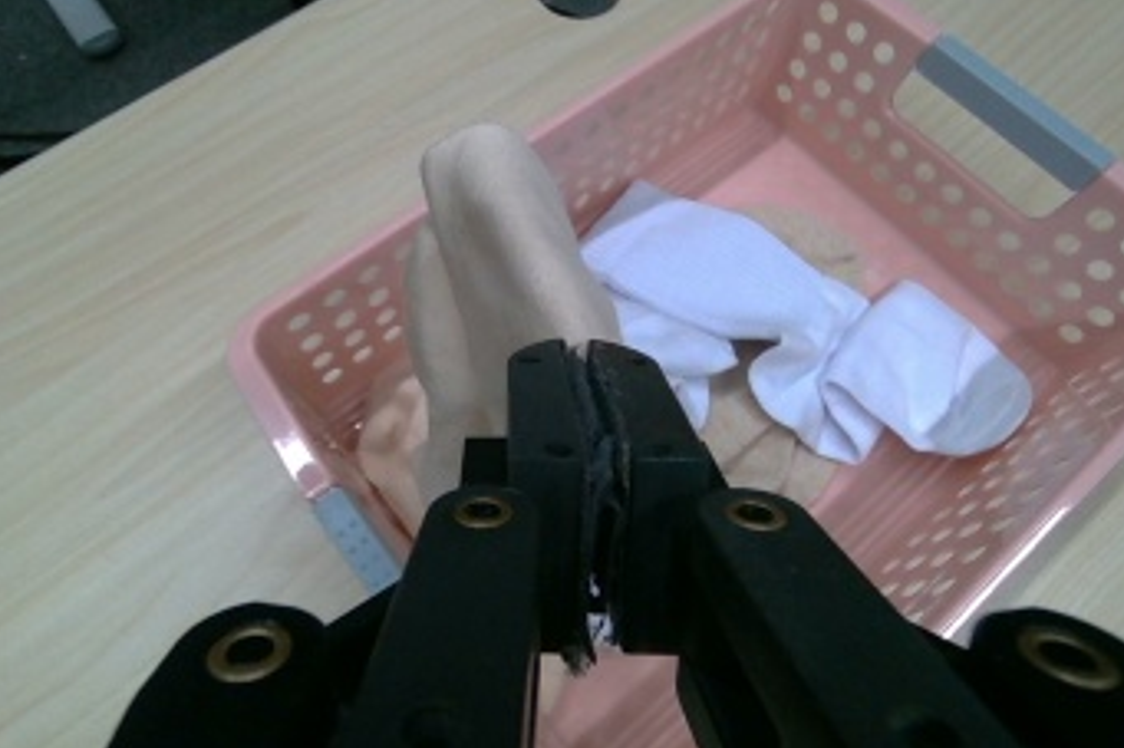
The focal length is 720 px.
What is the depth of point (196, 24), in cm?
123.9
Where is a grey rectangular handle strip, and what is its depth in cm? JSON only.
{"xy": [1059, 146], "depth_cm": 26.8}
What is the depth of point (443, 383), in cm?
17.4
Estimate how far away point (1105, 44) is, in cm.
40.0
